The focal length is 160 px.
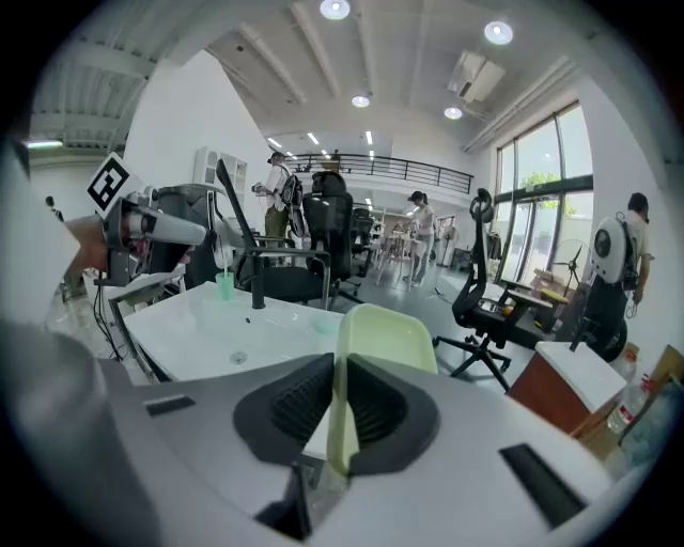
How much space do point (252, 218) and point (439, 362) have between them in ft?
12.43

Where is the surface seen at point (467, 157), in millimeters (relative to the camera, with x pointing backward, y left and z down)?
(-4443, -4748, -4461)

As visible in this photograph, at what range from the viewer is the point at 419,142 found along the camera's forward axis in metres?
4.67

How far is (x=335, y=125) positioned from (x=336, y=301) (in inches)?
257.68

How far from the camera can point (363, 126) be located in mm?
4669

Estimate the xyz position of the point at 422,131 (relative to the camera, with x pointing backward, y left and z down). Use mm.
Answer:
(-4465, -2936, -5284)

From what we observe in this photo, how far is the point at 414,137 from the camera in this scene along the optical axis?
4643 mm

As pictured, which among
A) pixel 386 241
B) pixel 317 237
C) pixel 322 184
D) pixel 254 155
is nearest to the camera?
pixel 322 184

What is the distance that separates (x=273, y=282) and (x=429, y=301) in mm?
1989

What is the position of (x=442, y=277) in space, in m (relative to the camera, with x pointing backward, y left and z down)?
(-3.543, -2.408, 0.087)

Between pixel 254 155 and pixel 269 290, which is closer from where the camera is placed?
pixel 269 290

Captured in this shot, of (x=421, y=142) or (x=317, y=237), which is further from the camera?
(x=421, y=142)

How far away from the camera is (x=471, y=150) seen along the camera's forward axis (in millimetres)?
4205

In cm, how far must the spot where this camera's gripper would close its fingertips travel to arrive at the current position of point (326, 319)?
40.5

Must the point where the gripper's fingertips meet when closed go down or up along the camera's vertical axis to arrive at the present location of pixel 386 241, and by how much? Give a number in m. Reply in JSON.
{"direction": "up", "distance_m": 0.507}

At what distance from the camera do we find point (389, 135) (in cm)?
485.9

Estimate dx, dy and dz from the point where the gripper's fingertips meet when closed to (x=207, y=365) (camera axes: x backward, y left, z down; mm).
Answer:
(-157, 294, 152)

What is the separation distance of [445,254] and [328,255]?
241.30 inches

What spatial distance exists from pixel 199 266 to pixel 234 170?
2.23 metres

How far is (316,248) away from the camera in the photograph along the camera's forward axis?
1279mm

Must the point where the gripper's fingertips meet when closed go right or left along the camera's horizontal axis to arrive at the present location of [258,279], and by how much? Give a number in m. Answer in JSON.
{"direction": "left", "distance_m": 0.272}

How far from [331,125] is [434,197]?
4663 millimetres

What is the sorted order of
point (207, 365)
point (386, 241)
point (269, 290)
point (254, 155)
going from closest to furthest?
point (207, 365) < point (269, 290) < point (386, 241) < point (254, 155)

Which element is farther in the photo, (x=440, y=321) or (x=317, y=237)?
(x=440, y=321)

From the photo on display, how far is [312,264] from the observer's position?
132.7 cm

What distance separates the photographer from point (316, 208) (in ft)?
3.76

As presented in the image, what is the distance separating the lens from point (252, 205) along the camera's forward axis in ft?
9.67
